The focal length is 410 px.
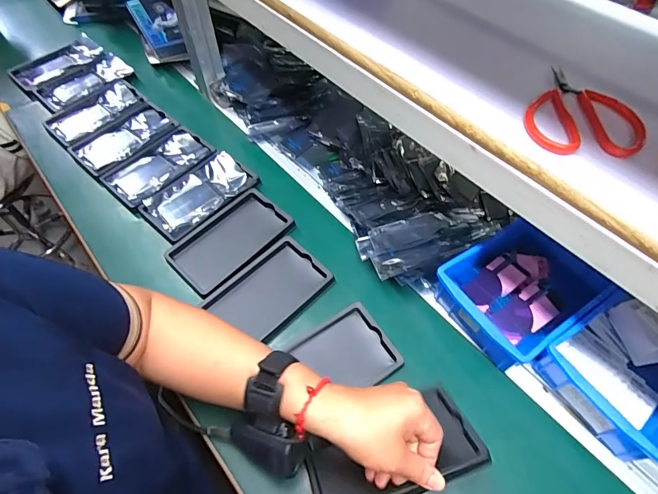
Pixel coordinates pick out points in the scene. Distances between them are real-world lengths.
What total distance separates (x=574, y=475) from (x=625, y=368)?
133 mm

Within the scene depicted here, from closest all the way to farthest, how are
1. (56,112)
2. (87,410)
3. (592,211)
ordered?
1. (87,410)
2. (592,211)
3. (56,112)

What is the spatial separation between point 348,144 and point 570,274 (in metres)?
0.368

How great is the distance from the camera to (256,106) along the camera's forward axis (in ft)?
2.256

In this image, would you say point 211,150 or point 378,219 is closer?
point 378,219

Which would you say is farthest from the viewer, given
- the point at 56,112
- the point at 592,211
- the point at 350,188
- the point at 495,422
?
the point at 56,112

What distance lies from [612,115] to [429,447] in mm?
329

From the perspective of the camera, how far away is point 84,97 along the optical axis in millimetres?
726

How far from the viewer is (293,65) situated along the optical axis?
714mm

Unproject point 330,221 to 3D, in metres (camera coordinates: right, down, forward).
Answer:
(0.002, -0.036, 0.588)

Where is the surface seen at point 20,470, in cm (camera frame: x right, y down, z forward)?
(-14.2, 10.3, 18.8)

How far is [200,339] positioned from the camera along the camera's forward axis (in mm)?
380

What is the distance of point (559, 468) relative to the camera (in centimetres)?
41.6

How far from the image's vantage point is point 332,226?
583 mm

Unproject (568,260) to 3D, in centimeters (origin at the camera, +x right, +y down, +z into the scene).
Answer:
(32.3, 1.8, 55.2)

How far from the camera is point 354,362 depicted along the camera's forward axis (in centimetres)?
47.0

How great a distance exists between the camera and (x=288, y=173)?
0.639m

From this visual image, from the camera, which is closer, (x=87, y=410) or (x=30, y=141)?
(x=87, y=410)

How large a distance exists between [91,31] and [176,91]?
0.939 feet

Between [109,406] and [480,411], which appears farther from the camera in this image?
[480,411]

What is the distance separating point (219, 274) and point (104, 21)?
68.8 cm

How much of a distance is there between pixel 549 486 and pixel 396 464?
193 millimetres

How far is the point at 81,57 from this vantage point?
77.9 cm
